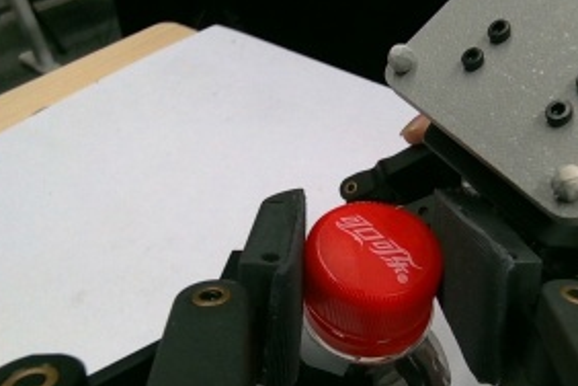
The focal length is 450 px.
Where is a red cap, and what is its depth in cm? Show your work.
Location: (372, 251)
Edge pixels: (374, 204), (374, 356)
Size in the image = 356 - 204 = 152 px
Actual size ≈ 3.6 cm
Distance from the camera = focal length × actual size / size in the image = 450 × 3.6 / 152 = 10.7 cm
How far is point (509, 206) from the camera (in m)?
0.102
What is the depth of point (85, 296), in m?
0.319
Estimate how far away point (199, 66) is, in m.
0.531
